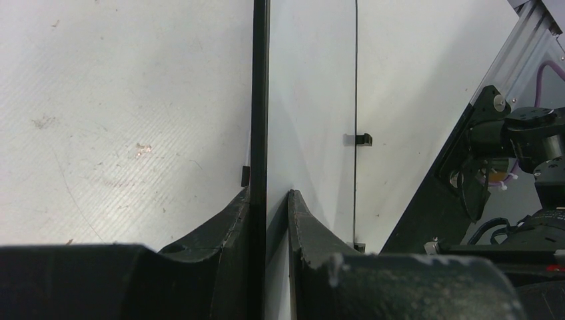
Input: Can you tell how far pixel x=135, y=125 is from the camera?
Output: 320 mm.
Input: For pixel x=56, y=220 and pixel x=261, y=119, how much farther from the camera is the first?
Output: 180 mm.
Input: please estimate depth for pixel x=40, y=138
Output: 291 mm.
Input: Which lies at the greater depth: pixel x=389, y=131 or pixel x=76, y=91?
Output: Pixel x=389, y=131.
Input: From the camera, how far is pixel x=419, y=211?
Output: 454 mm.
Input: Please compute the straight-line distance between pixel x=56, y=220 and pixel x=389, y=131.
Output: 433 mm.
